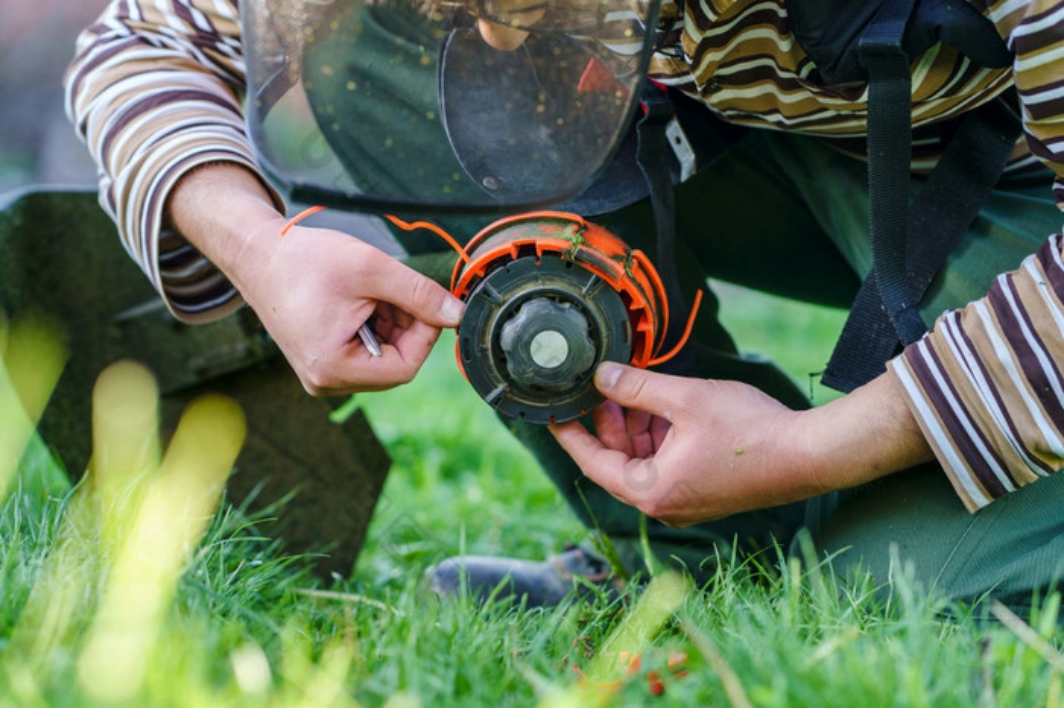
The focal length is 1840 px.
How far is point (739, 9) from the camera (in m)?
1.058
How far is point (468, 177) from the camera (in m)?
1.025
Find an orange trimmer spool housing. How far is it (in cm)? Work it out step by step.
Pixel: (554, 313)
Edges: (465, 374), (642, 252)
Apparent span = √((642 - 465)² + (374 - 252)²) = 215 px
Physical span ≈ 12.0 cm
Distance = focal length · physical span / apparent span = 1840 · 12.0 / 215 = 102.7 cm
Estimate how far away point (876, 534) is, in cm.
111.3
